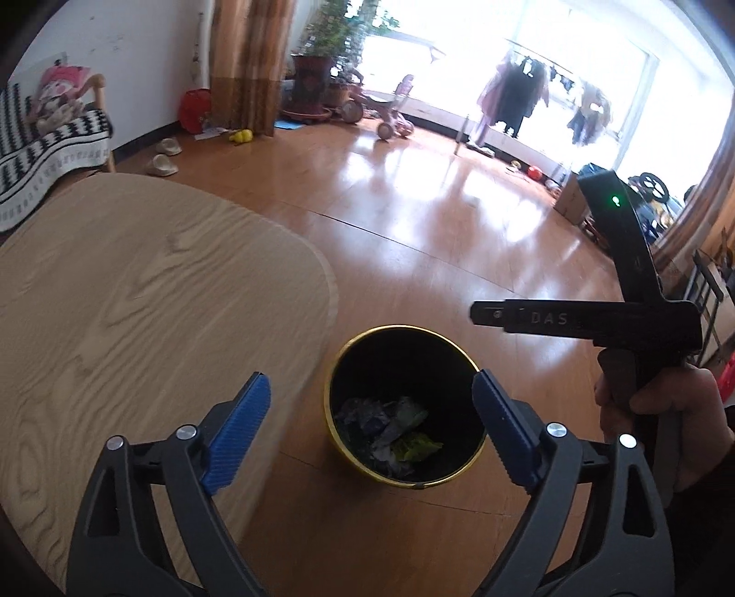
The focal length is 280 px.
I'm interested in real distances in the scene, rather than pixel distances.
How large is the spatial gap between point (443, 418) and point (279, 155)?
4.984ft

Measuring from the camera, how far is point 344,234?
1007 mm

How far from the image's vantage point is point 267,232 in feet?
0.759

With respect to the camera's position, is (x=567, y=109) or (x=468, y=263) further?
(x=567, y=109)

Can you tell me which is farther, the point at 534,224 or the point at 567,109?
the point at 567,109

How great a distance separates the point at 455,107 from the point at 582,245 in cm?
184.5

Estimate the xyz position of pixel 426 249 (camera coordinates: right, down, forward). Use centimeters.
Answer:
(22.3, -18.4, 106.4)

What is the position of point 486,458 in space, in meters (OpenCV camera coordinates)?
(0.281, 0.384, 0.554)

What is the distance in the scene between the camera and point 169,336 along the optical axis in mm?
145

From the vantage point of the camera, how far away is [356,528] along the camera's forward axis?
40.9 centimetres

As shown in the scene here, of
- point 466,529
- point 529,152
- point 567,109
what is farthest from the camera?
point 529,152

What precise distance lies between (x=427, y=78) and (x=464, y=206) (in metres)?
1.861

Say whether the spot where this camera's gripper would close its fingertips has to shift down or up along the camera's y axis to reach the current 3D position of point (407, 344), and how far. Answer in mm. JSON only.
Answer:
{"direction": "down", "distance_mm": 43}

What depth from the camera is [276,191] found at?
3.672ft

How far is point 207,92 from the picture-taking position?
4.738 ft

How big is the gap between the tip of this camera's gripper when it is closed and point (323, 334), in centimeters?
5.6

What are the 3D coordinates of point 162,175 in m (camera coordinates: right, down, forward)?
(-1.071, -0.631, 1.074)

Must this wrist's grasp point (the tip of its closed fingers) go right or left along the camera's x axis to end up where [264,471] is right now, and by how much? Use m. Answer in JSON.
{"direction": "left", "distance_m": 0.050}

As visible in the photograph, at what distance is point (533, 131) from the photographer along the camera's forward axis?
219.1cm

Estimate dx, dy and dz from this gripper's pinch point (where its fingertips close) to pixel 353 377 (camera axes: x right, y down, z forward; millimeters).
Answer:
(-28, 106, 355)

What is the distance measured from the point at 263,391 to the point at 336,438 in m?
0.244

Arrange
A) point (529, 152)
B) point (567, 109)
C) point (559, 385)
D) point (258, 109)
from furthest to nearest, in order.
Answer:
point (529, 152) > point (567, 109) > point (258, 109) > point (559, 385)

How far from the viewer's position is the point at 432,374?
0.484 m

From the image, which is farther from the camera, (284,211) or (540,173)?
(540,173)

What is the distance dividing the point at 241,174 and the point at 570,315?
1.416 m

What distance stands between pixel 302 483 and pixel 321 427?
0.130 meters

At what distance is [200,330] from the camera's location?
15.4 centimetres
